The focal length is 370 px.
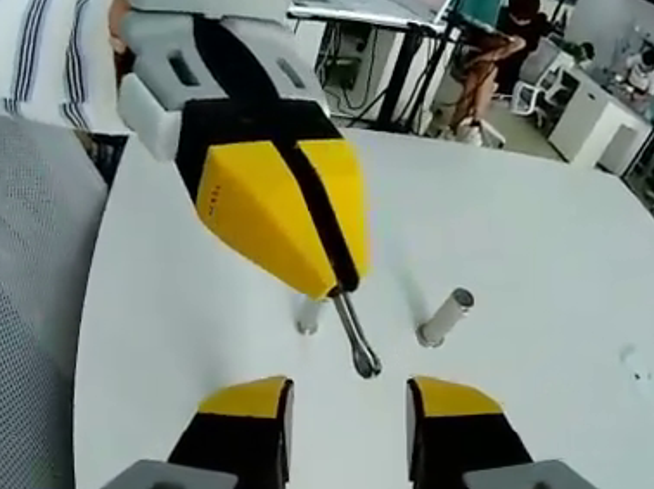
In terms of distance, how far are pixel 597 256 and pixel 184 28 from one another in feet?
2.07

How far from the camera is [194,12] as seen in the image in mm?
123

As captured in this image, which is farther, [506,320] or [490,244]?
[490,244]

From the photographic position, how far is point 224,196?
96 mm

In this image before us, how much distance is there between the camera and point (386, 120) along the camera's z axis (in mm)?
817

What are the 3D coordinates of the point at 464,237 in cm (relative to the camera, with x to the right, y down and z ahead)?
(16.7, -0.7, 42.4)

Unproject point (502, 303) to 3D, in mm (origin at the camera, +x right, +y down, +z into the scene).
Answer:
(190, 66, 364)

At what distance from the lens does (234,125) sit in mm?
101

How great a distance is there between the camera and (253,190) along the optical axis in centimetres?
9.2

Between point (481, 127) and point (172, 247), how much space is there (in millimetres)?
2287

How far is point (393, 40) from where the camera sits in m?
1.81

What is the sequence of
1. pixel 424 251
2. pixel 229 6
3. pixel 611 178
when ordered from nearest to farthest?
1. pixel 229 6
2. pixel 424 251
3. pixel 611 178

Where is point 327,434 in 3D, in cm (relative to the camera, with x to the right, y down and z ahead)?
(0.0, 13.6, 23.6)

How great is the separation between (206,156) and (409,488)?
25.2cm

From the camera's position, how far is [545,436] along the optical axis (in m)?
0.26

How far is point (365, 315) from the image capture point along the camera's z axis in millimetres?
315

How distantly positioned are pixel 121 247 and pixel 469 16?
178.8 centimetres

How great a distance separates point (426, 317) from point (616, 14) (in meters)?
6.13

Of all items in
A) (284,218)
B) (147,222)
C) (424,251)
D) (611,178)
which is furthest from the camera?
(611,178)

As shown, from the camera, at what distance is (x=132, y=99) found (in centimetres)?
10.2

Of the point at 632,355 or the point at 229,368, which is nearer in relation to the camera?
the point at 229,368

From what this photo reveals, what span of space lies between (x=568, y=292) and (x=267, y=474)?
46.9 centimetres

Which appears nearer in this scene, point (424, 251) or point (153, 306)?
point (153, 306)
